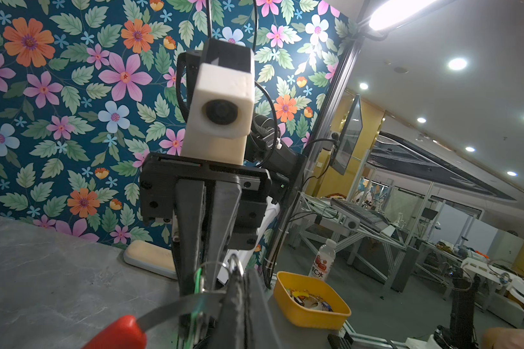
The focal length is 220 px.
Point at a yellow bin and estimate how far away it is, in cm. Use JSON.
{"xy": [305, 317], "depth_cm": 61.4}
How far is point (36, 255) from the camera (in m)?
0.506
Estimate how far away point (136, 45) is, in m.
0.634
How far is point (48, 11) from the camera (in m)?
0.584
